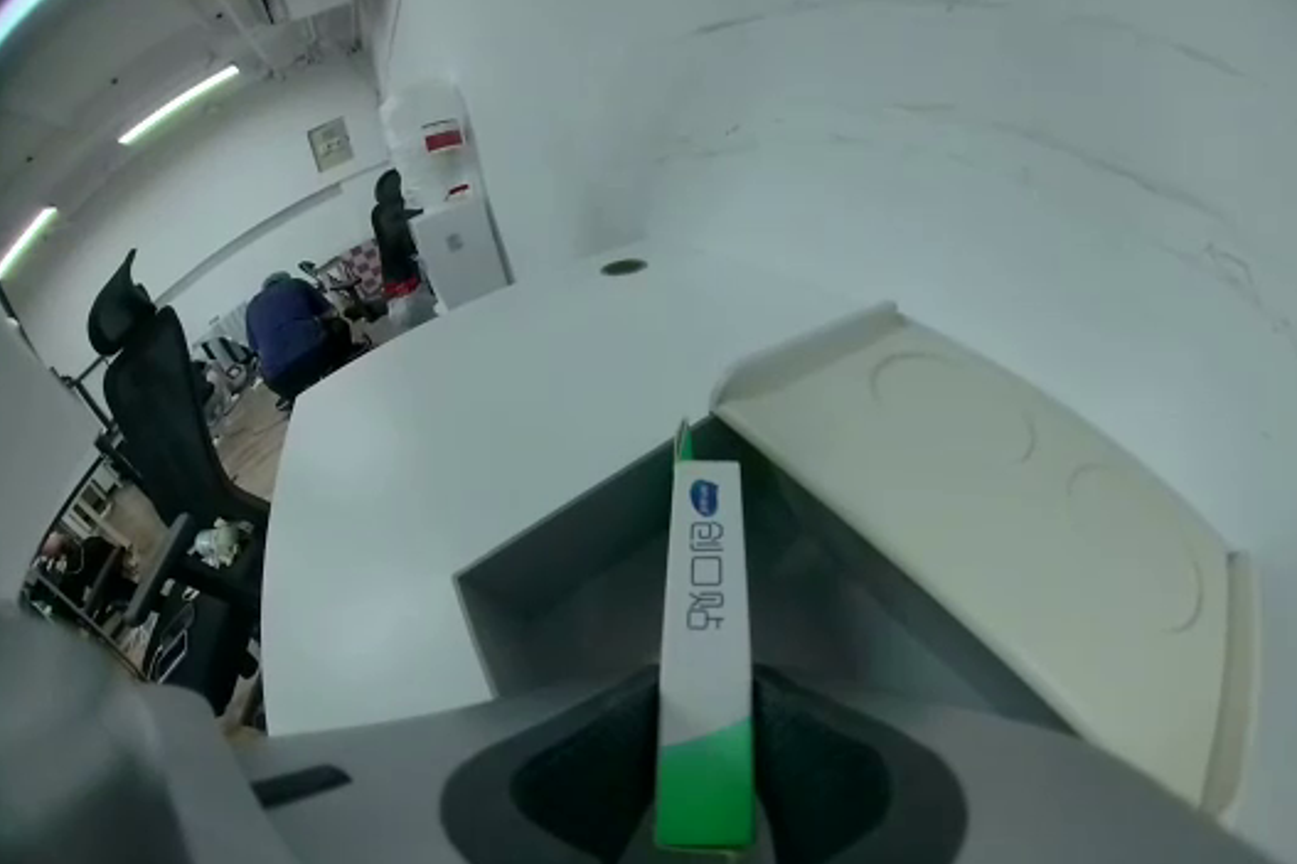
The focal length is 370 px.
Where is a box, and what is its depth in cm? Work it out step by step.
Position in the image: (702, 675)
Edge pixels: (663, 653), (749, 653)
Size in pixels = 749 - 663 = 86 px
Real size: about 2.3 cm
Depth = focal length * real size / size in pixels = 370 * 2.3 / 86 = 9.9 cm
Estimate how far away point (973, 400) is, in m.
0.145
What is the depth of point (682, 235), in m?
0.504
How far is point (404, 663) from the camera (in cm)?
14.4
